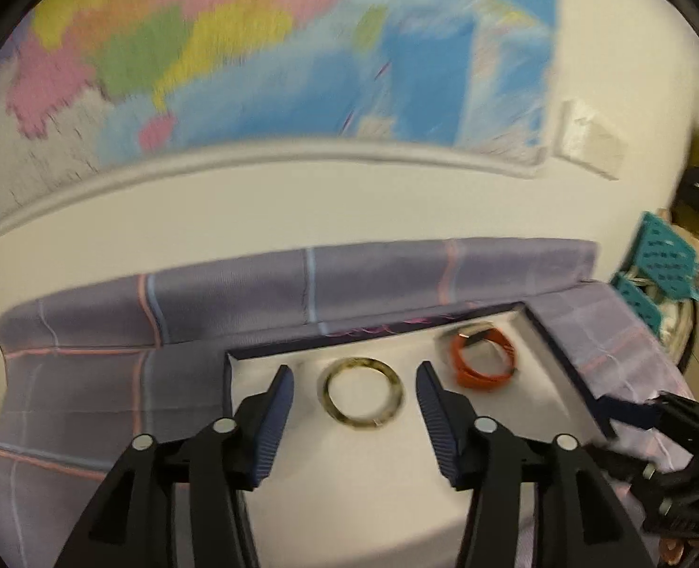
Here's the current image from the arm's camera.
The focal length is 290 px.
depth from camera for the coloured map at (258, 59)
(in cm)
16.7 centimeters
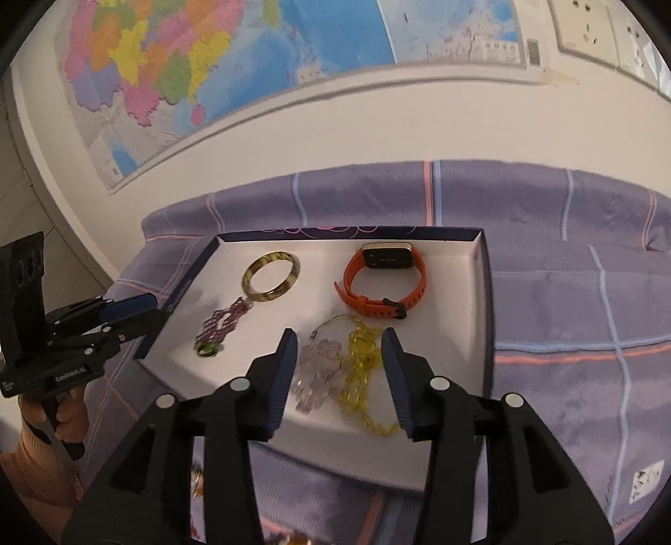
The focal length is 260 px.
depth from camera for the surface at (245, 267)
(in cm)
28.1 centimeters
